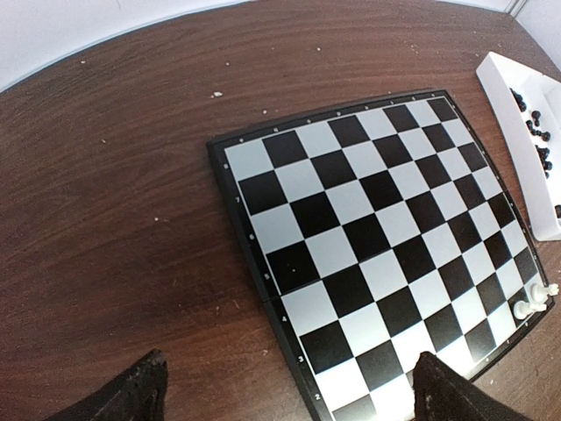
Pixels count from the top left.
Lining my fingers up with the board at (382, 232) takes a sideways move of 73 millimeters right.
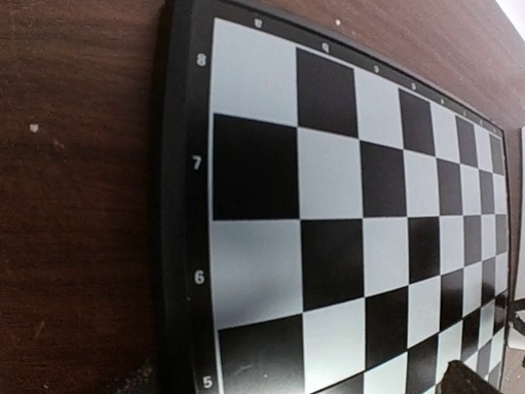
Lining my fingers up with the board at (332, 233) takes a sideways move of 11 millimeters right.
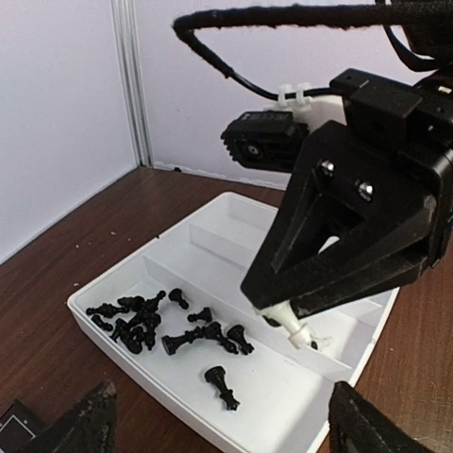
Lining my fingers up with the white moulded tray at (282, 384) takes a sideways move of 52 millimeters right.
